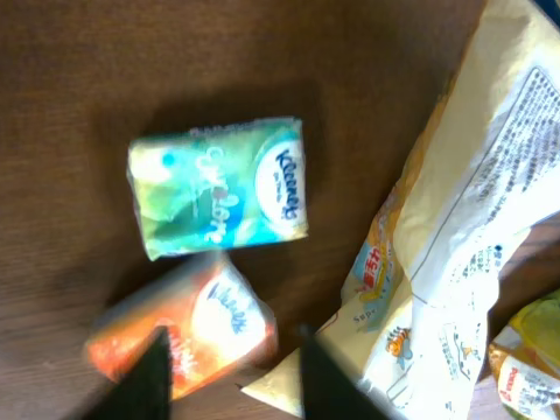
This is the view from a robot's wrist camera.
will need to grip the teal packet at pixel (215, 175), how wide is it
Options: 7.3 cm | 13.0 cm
7.3 cm
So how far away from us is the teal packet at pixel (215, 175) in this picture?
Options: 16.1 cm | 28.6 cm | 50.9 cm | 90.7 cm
16.1 cm
